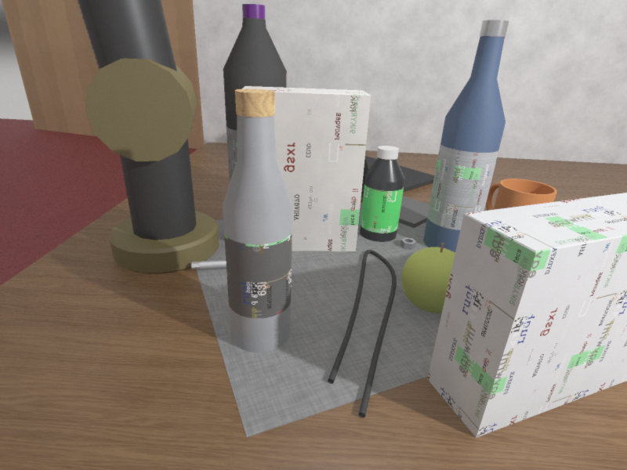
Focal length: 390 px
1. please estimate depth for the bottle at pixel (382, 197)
56 cm.
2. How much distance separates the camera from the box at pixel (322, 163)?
50 cm.
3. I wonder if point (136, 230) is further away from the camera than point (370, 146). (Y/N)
N.
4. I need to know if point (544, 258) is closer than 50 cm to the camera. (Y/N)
Y.
